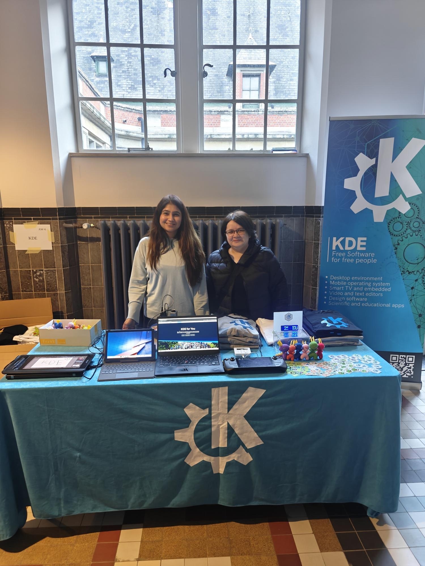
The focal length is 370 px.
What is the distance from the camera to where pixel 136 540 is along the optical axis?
166 centimetres

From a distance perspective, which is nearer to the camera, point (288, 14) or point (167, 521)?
point (167, 521)

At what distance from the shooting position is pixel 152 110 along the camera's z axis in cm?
339

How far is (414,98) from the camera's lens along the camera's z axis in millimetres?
3168

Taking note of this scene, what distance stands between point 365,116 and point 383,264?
1.13 meters

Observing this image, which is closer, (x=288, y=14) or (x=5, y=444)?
(x=5, y=444)

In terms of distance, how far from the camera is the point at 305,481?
1.70m

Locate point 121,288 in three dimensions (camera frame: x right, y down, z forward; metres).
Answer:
(-0.83, 0.05, 3.37)

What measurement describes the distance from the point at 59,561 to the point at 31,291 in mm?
2206

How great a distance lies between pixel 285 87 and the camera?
11.2 ft

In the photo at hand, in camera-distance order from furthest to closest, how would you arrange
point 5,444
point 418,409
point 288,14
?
1. point 288,14
2. point 418,409
3. point 5,444

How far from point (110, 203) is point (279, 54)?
6.71 feet

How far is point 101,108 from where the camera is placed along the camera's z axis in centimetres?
339

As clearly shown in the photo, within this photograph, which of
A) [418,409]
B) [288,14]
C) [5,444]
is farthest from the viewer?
[288,14]

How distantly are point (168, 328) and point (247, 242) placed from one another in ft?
2.62

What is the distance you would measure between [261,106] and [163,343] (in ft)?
8.67

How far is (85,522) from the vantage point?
1766mm

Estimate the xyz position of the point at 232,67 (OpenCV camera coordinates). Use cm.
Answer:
(18, -196, 336)

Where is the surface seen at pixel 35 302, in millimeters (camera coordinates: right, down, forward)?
(-1480, 167, 3094)

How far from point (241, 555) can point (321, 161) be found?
287 centimetres

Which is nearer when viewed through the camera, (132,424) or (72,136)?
(132,424)

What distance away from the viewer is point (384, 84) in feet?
10.3

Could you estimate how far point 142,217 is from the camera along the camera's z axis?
3.36m
